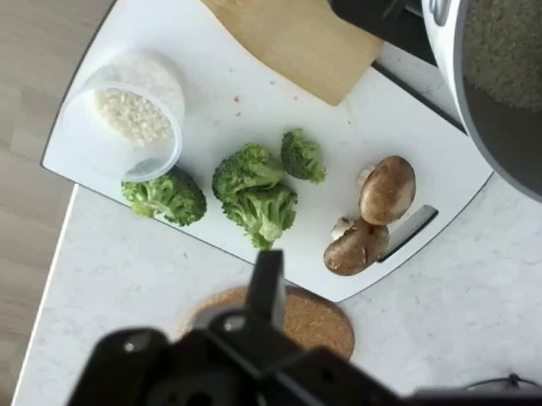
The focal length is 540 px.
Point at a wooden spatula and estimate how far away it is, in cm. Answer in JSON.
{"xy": [274, 13], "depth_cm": 33.8}
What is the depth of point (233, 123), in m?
0.394
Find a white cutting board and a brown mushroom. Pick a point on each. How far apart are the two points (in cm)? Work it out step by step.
White cutting board: at (248, 104), depth: about 38.5 cm
Brown mushroom: at (386, 197), depth: about 39.4 cm
Offset across the image: about 11.8 cm
Depth offset = 39.4 - 38.5 = 0.9 cm
Distance = sqrt(offset across the image^2 + depth offset^2) = sqrt(11.8^2 + 0.9^2) = 11.8 cm
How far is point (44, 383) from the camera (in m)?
0.609
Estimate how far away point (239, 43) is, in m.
0.356
